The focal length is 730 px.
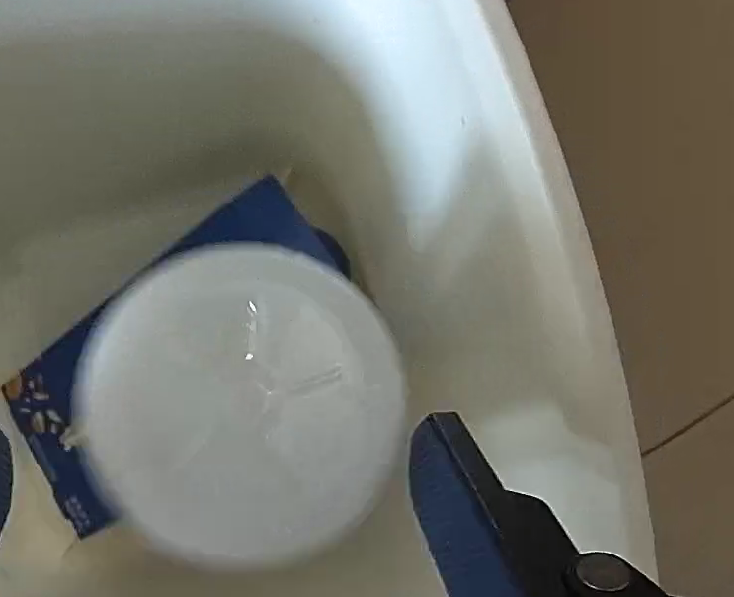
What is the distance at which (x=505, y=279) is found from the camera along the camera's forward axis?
14.4 cm

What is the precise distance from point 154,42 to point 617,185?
0.31m

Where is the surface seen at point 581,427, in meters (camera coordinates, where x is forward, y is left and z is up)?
(0.132, -0.040, -0.024)

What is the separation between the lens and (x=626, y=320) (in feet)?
1.39

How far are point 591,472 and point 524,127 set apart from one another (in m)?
0.07

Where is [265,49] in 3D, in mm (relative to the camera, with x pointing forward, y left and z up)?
(214, 30, 75)

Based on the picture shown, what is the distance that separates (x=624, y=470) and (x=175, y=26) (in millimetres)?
158

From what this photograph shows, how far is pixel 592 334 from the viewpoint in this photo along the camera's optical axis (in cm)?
13.2

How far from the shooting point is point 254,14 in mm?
190

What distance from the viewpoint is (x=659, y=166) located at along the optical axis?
0.43 m

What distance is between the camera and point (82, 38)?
0.18m

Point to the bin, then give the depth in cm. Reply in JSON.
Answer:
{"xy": [532, 116], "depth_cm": 13.3}

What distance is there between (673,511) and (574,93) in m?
0.26

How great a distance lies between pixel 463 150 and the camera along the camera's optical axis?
0.14 m

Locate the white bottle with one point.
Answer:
(245, 403)

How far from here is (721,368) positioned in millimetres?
431
